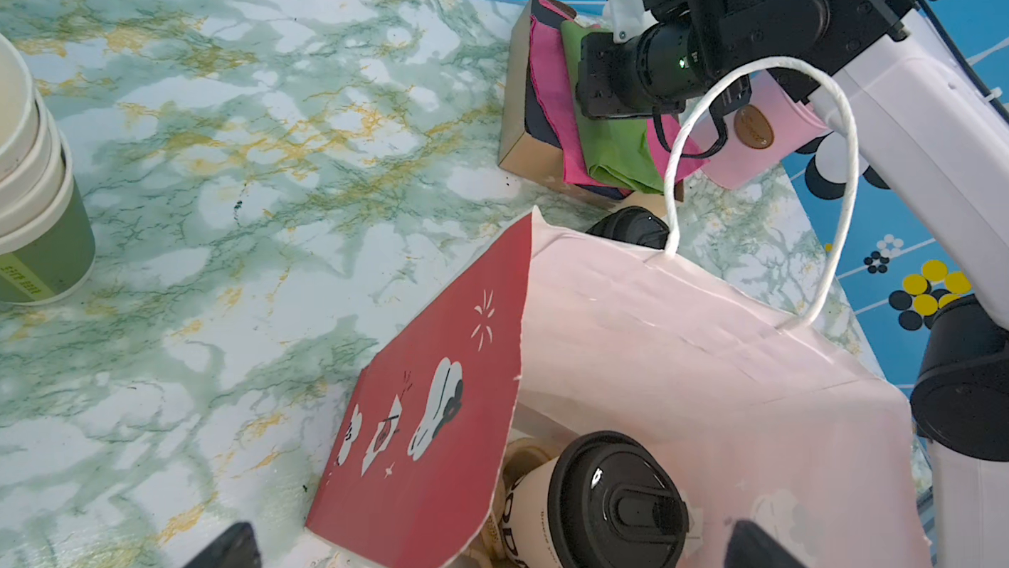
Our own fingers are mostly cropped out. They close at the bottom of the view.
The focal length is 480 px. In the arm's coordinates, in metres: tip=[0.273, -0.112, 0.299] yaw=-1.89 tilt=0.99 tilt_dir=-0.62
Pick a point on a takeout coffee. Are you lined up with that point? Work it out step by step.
Takeout coffee: pixel (598, 518)
Spot straight below the gripper: (439, 543)
Gap right in the image ~ 0.134 m
Gap up in the image ~ 0.005 m
Image right, in the arm's axes = (cos(yaw), sin(yaw)) = (cos(-1.89), sin(-1.89)) = (-0.314, -0.949)
Image up, in the arm's axes = (-sin(yaw), cos(yaw)) = (0.949, -0.314)
Move = gap right * image right + gap up * image up = 0.134 * (-0.314, -0.949) + 0.005 * (0.949, -0.314) = (-0.037, -0.129) m
Goal = tip + move = (0.273, -0.112) + (-0.037, -0.129) = (0.236, -0.241) m
Distance to move = sqrt((-0.037)**2 + (-0.129)**2) = 0.134 m
Lined up (within 0.02 m)? 0.134 >= 0.02, so no
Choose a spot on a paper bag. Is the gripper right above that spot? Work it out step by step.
Paper bag: pixel (701, 378)
Spot straight below the gripper: (439, 543)
Gap right in the image ~ 0.177 m
Gap up in the image ~ 0.071 m
Image right, in the arm's axes = (cos(yaw), sin(yaw)) = (cos(-1.89), sin(-1.89)) = (-0.314, -0.949)
Image up, in the arm's axes = (-sin(yaw), cos(yaw)) = (0.949, -0.314)
Move = gap right * image right + gap up * image up = 0.177 * (-0.314, -0.949) + 0.071 * (0.949, -0.314) = (0.012, -0.190) m
Goal = tip + move = (0.273, -0.112) + (0.012, -0.190) = (0.285, -0.302) m
Distance to move = sqrt(0.012**2 + (-0.190)**2) = 0.190 m
Lined up (within 0.02 m)? 0.190 >= 0.02, so no
